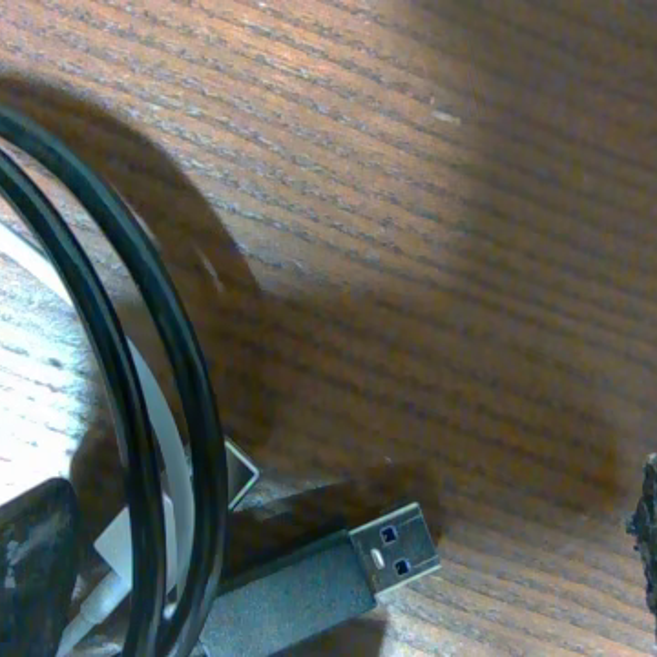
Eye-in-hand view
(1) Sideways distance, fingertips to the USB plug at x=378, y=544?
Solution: right: 0.2 in
